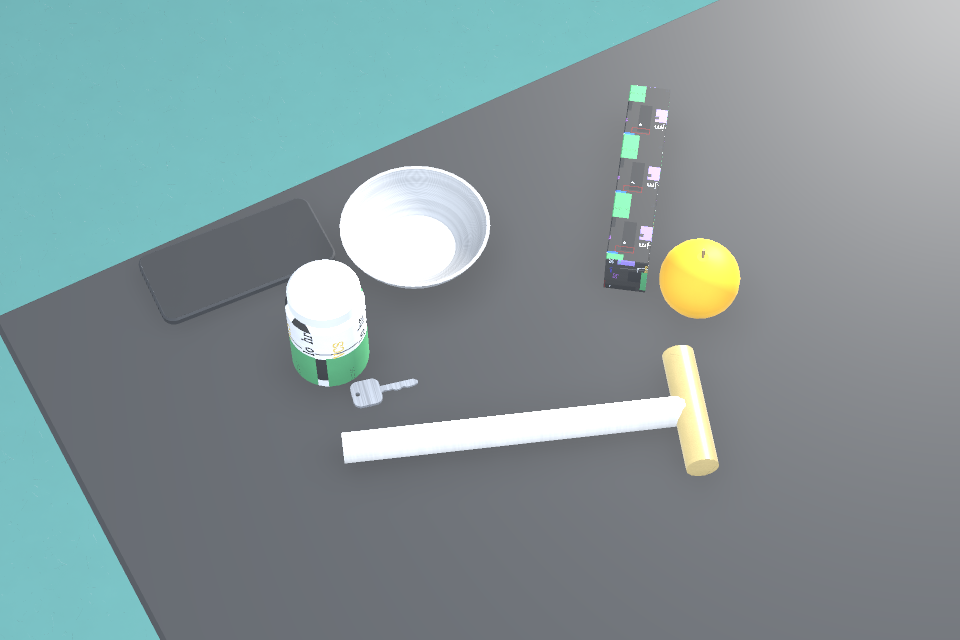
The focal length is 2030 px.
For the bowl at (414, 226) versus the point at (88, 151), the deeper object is the point at (88, 151).
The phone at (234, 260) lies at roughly 1.75 m from the camera.
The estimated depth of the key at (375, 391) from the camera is 1.68 m.
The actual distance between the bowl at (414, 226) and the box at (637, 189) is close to 0.20 m.
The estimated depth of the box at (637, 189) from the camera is 1.75 m.
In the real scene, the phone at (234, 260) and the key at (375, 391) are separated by 0.18 m, point to point.
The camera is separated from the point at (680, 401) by 1.65 m.
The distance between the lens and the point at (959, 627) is 1.57 m.
